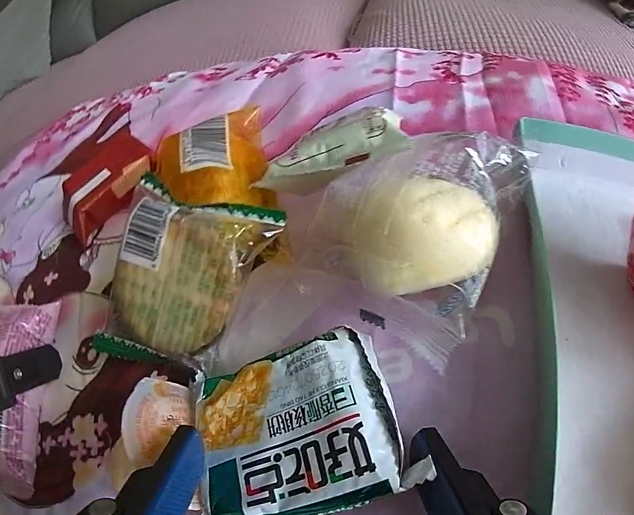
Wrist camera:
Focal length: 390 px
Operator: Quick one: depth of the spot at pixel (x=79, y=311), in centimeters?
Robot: Close to 18.6 centimeters.
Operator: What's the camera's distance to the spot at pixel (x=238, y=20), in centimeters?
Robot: 48.6 centimeters.
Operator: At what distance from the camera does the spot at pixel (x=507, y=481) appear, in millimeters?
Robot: It's about 100 millimeters away.
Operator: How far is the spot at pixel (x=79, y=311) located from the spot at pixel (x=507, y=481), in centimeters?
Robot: About 22.0 centimeters, straight-line.
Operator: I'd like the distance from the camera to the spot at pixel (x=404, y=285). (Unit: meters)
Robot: Maybe 0.116 meters.
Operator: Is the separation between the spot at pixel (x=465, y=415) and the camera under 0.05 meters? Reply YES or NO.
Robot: NO
